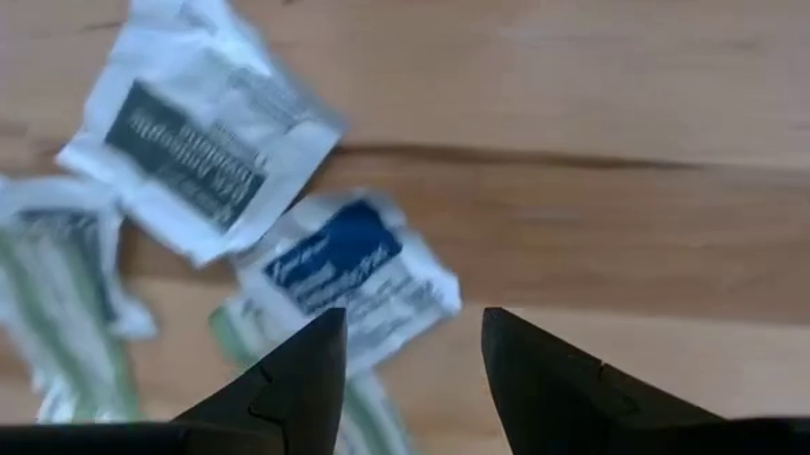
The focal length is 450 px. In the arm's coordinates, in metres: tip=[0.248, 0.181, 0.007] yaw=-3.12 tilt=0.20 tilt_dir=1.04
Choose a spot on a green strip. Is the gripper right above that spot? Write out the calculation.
Green strip: pixel (47, 322)
Where the gripper would land: (422, 287)
Gap right in the picture: about -0.117 m
Gap up in the picture: about -0.020 m
Picture right, in the arm's axes = (cos(yaw), sin(yaw)) = (cos(-3.12), sin(-3.12)) = (-1.000, -0.022)
Picture up, in the arm's axes = (-sin(yaw), cos(yaw)) = (0.022, -1.000)
Move = gap right * picture right + gap up * picture up = -0.117 * (-1.000, -0.022) + (-0.020) * (0.022, -1.000) = (0.117, 0.023) m
New position = tip + move = (0.248, 0.181) + (0.117, 0.023) = (0.365, 0.204) m
Distance to move = sqrt(0.117^2 + 0.023^2) = 0.119 m
Lined up (within 0.02 m)? 0.119 >= 0.02, so no
